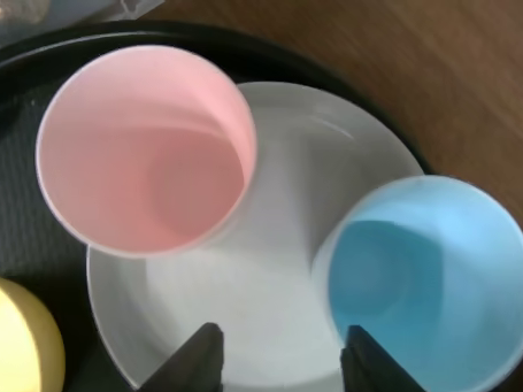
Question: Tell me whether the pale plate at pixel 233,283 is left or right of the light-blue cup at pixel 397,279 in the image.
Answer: left

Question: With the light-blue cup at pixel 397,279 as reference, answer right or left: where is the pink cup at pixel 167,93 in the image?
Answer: left

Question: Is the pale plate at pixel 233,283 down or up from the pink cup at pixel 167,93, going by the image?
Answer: down

